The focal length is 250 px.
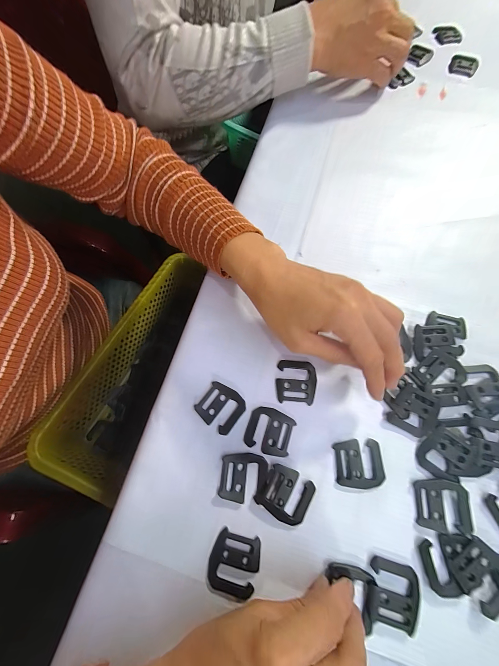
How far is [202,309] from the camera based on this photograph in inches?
10.21

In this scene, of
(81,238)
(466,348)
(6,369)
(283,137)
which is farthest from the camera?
(81,238)

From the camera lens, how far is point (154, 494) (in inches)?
8.14

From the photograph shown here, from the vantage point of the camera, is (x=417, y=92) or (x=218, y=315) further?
(x=417, y=92)

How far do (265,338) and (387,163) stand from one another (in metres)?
0.287

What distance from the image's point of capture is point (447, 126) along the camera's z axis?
0.334 meters

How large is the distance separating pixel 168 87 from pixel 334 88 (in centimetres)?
24.0

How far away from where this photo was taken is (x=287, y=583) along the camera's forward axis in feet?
0.613

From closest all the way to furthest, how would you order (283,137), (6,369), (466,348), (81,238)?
(6,369)
(466,348)
(283,137)
(81,238)

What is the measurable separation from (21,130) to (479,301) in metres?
0.413

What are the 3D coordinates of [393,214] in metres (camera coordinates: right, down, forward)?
(0.170, -0.139, 0.292)

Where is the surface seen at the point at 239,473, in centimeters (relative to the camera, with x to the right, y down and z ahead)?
(-0.8, 11.8, 20.8)

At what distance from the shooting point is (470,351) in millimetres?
235

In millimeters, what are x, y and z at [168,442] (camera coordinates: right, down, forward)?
(-72, 97, 219)

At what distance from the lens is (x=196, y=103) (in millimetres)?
309

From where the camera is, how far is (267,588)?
0.607ft

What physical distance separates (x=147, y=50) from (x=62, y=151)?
186mm

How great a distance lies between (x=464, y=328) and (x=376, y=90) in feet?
1.169

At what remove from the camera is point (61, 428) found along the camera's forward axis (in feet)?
1.095

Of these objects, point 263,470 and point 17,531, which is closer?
point 263,470

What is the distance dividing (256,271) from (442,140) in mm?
351

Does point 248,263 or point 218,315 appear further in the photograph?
point 218,315

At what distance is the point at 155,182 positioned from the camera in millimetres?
234
